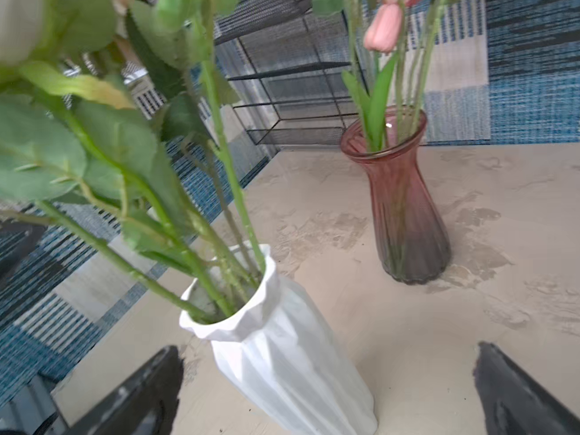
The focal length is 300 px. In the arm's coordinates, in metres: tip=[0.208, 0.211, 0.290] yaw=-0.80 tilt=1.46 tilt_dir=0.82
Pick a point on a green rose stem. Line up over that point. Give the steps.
Green rose stem: pixel (54, 213)
Spot straight below the gripper: below the image
Error right in the image ≈ -0.124 m
Error up in the image ≈ 0.069 m
Image right, in the arm's axes = (cos(yaw), sin(yaw)) = (cos(-0.80), sin(-0.80)) = (0.697, -0.717)
Image up, in the arm's axes = (-sin(yaw), cos(yaw)) = (0.717, 0.697)
Move = error right × image right + error up × image up = -0.124 × (0.697, -0.717) + 0.069 × (0.717, 0.697) = (-0.037, 0.137) m
New position = tip + move = (0.208, 0.211) + (-0.037, 0.137) = (0.171, 0.348) m
Distance to move = √((-0.037)² + 0.137²) = 0.142 m
Lined up before moving (within 0.02 m)? 0.142 ≥ 0.02, so no
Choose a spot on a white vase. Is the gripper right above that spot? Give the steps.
White vase: pixel (282, 359)
Spot straight below the gripper: below the image
Error right in the image ≈ -0.065 m
Error up in the image ≈ 0.061 m
Image right, in the arm's axes = (cos(yaw), sin(yaw)) = (cos(-0.80), sin(-0.80)) = (0.697, -0.717)
Image up, in the arm's axes = (-sin(yaw), cos(yaw)) = (0.717, 0.697)
Move = error right × image right + error up × image up = -0.065 × (0.697, -0.717) + 0.061 × (0.717, 0.697) = (-0.002, 0.089) m
New position = tip + move = (0.208, 0.211) + (-0.002, 0.089) = (0.206, 0.300) m
Distance to move = √((-0.002)² + 0.089²) = 0.089 m
Lined up (within 0.02 m)? 0.089 ≥ 0.02, so no
